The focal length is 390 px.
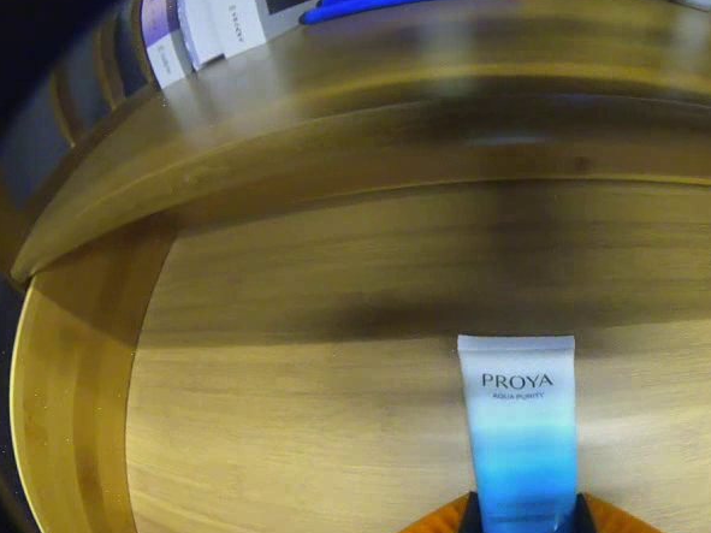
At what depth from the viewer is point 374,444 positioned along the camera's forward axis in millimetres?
150

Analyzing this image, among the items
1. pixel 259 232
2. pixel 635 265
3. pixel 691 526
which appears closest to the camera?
pixel 691 526

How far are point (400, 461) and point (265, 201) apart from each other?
18.5 centimetres

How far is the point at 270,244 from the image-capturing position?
23.8cm

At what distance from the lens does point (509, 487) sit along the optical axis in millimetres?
103

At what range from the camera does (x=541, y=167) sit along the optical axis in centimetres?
18.5

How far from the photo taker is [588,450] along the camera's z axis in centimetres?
11.2

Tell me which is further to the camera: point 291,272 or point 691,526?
point 291,272

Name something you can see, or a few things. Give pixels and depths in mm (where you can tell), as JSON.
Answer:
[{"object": "drawer", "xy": [252, 416], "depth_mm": 182}, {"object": "desk", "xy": [516, 55]}, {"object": "tube", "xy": [522, 465], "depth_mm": 105}]

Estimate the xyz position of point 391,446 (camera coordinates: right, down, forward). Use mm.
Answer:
(10, 83, 146)

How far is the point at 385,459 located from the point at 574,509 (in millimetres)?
79

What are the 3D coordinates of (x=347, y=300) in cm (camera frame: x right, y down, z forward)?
(-0.4, 1.8, 19.3)

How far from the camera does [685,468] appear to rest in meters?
0.09

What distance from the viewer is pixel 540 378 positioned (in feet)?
0.37

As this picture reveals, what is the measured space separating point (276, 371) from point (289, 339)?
1.9cm

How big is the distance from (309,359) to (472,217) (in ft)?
0.37

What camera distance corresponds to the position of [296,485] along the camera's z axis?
15.4 centimetres

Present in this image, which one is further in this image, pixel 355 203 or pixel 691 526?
pixel 355 203
